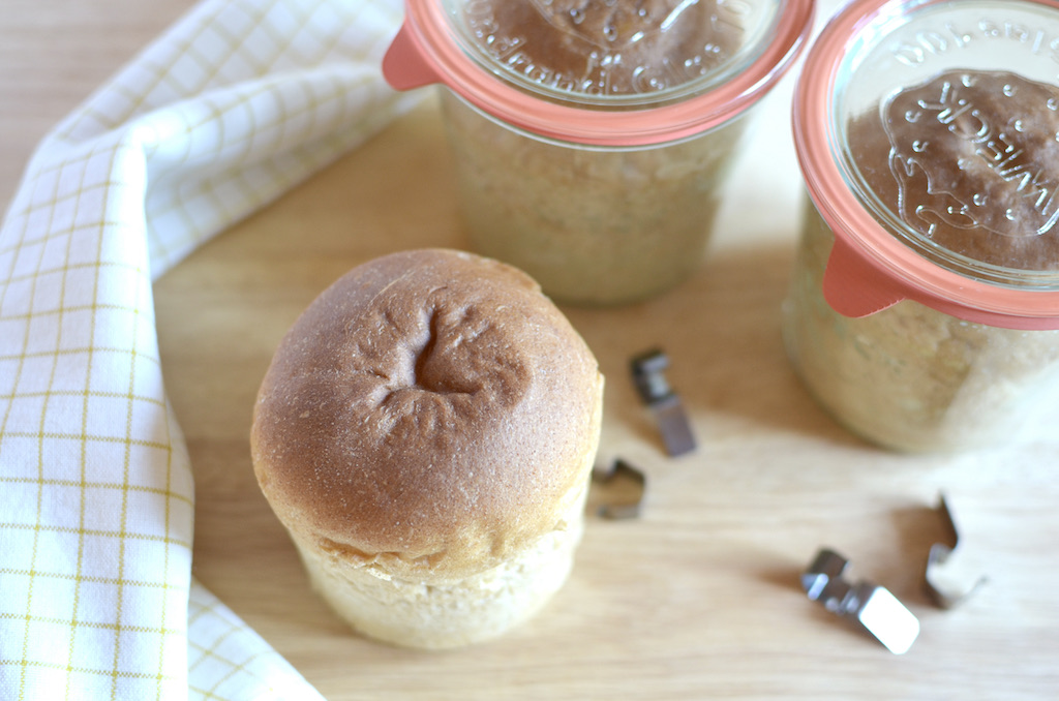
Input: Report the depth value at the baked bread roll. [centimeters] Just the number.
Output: 31.7
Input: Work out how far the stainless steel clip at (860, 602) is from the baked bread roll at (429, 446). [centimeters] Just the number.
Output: 13.1
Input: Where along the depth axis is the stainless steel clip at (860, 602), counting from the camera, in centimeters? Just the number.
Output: 36.8
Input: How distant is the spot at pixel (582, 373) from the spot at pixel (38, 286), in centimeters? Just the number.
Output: 14.9
